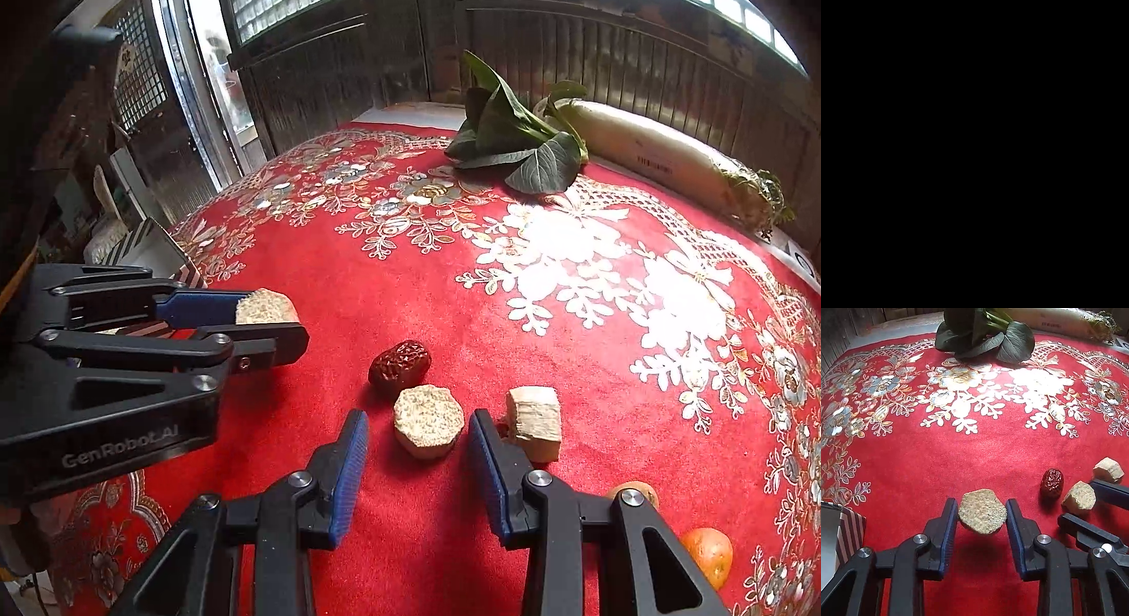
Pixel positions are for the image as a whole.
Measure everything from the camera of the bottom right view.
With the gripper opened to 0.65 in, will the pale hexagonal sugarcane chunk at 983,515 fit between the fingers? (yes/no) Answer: No
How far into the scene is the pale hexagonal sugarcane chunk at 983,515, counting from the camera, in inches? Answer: It's roughly 4.3 in from the lens.
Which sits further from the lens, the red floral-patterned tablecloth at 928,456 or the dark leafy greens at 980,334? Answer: the dark leafy greens
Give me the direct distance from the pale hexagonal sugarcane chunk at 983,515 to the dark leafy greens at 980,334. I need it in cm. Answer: Looks like 24.0 cm.
